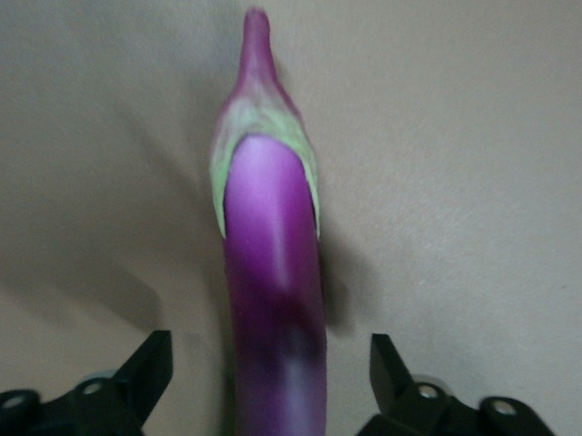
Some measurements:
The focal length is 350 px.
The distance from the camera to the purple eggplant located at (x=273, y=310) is 11.5 centimetres.
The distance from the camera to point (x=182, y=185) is 14.0 centimetres.
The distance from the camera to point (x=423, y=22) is 13.1 centimetres.
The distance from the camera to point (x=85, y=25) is 12.6 centimetres.
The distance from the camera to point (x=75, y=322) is 15.2 centimetres.
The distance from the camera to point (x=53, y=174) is 13.7 centimetres.
